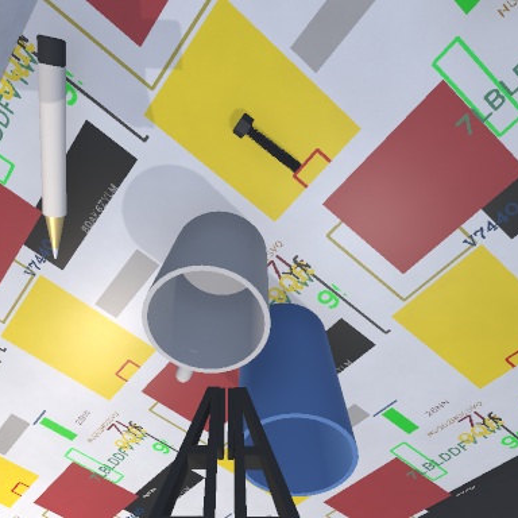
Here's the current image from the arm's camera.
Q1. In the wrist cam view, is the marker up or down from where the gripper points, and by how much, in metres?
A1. 0.061 up

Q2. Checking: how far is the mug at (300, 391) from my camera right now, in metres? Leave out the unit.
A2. 0.209

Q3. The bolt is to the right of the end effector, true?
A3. Yes

